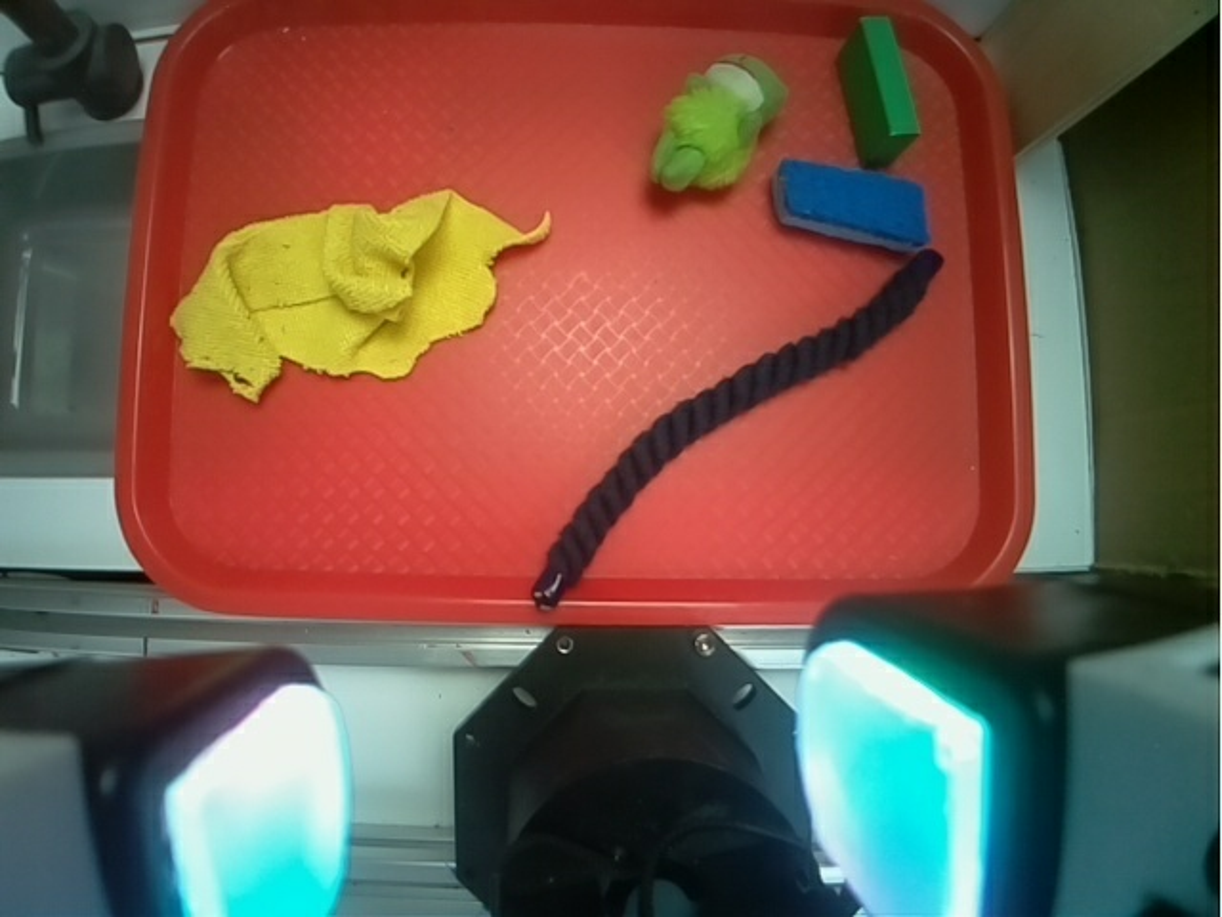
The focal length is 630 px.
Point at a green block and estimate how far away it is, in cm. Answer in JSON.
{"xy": [879, 88], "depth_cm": 27.0}
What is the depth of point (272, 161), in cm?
28.8
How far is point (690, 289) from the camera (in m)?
0.292
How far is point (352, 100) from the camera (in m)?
0.290
